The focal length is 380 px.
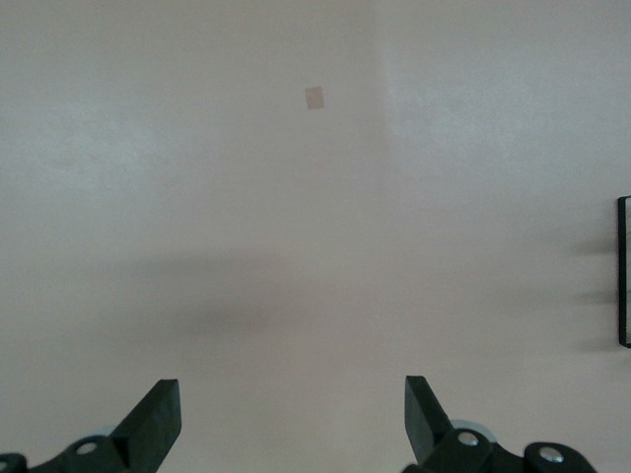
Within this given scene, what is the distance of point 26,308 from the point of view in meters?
0.599

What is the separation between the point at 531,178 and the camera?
0.541 metres

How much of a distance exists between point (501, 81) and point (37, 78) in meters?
0.656

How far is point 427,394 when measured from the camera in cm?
13.1

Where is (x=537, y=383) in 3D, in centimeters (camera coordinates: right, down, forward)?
(33.9, 22.2, 58.6)

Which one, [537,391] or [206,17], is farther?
[537,391]

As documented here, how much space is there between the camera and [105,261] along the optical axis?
0.583 metres

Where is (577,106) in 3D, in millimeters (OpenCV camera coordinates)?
(358, -185, 523)

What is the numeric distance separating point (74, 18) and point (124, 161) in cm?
20.5

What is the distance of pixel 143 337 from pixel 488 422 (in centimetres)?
56.1

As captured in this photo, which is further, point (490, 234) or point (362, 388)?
point (362, 388)

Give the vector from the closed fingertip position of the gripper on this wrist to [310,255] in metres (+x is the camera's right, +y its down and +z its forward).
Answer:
(-0.002, -0.040, 0.405)

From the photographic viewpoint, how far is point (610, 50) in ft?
1.677

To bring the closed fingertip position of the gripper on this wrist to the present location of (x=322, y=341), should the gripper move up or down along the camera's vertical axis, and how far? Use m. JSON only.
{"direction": "down", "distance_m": 0.093}

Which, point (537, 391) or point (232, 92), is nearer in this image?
point (232, 92)

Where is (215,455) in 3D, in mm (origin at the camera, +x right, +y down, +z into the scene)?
(-170, 355, 626)

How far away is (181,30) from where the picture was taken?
0.528 metres

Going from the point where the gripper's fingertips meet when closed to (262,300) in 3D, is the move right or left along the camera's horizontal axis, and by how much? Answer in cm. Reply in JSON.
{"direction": "left", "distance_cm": 7.5}

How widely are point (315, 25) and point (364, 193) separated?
0.241 metres

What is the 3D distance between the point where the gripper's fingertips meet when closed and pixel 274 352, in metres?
0.449

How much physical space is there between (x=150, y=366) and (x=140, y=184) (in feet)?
0.940

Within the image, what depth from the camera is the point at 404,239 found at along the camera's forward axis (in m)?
0.561

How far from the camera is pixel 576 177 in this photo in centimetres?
53.8

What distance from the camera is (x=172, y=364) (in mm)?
605

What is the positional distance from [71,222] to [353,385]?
0.501 metres
